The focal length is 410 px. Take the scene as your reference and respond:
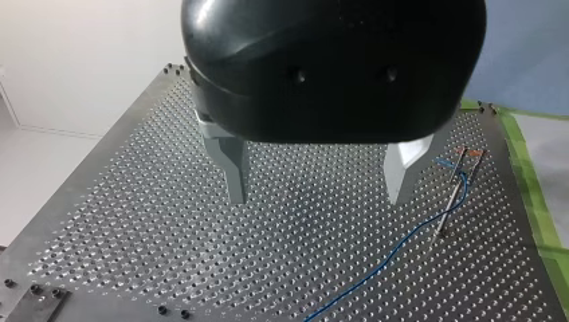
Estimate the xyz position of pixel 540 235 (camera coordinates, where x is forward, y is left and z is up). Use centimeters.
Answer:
(66.8, -41.0, -10.1)

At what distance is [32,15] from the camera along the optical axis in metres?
1.55

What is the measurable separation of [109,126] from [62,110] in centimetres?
21.7

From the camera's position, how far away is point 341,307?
54.5 cm

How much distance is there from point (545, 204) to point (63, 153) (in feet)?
6.18

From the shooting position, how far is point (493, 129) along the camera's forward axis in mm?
903

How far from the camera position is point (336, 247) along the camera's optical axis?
0.62 meters

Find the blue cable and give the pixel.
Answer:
(389, 258)

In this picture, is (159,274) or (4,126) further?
(4,126)

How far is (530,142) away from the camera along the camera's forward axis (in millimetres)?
875

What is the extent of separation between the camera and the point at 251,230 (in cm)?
64.2

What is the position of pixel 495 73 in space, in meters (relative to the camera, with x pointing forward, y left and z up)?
(0.974, -0.492, 0.239)

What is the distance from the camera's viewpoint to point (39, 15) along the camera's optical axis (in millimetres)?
1550

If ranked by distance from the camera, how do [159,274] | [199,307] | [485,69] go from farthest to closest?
1. [485,69]
2. [159,274]
3. [199,307]

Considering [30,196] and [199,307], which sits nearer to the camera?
[199,307]

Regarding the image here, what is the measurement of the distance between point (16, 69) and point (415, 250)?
184.1 cm

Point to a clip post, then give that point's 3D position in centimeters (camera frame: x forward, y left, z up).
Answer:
[459,184], at (71.0, -29.6, -1.9)

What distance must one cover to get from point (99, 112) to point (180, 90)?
1.03 meters

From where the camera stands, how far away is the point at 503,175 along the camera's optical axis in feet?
2.56
